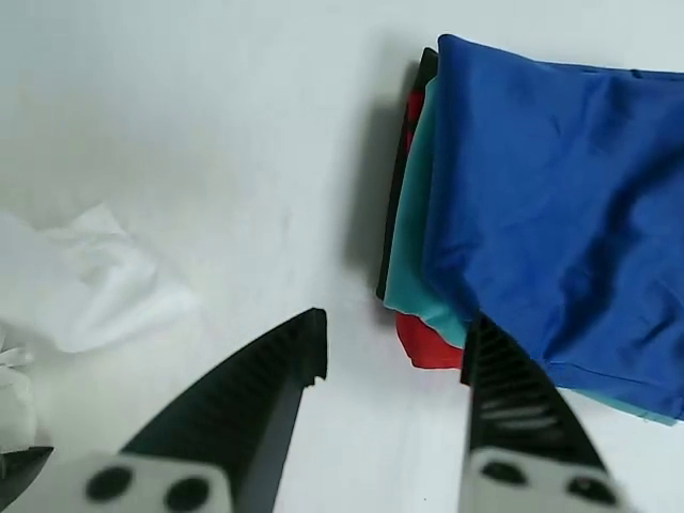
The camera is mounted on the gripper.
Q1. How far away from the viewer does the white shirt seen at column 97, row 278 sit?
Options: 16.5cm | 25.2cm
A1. 25.2cm

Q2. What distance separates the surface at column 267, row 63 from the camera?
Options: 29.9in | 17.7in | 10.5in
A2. 10.5in

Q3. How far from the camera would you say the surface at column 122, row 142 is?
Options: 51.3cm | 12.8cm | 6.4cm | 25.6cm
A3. 25.6cm

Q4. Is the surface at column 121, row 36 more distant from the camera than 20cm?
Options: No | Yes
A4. Yes

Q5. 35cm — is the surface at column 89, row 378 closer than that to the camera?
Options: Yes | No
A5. Yes

